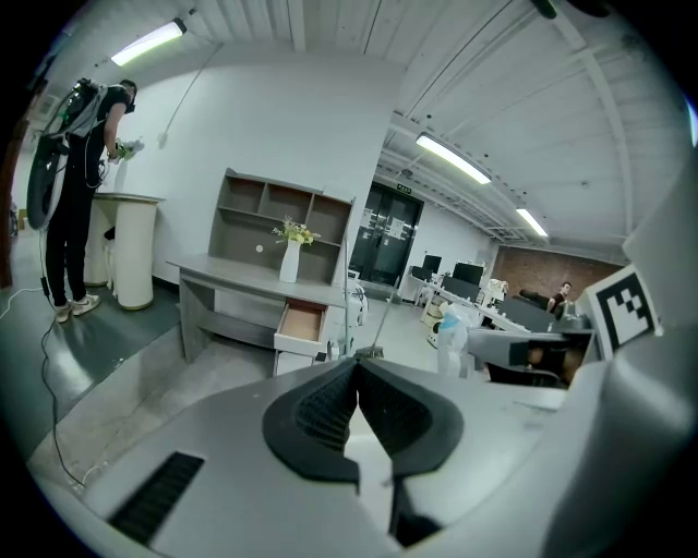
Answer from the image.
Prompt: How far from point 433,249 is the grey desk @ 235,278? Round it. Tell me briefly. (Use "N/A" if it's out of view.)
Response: 14 feet or so.

